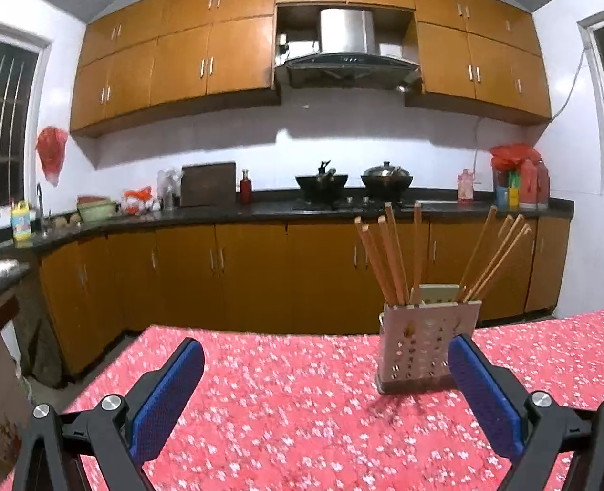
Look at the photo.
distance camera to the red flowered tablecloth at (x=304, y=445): 28.4 centimeters
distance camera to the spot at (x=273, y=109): 188.8 centimeters
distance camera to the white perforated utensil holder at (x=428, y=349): 34.5 centimeters
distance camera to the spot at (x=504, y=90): 143.1 centimeters
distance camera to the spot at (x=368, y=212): 144.3 centimeters
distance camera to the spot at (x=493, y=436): 6.1 centimeters
